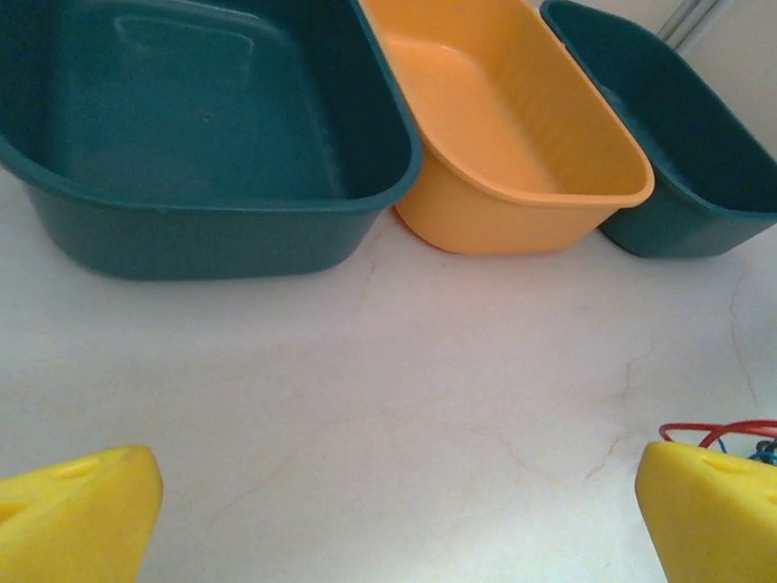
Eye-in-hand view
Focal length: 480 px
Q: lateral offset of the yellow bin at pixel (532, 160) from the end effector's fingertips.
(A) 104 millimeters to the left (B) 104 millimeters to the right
B
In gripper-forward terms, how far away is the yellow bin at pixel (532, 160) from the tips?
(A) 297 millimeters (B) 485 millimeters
A
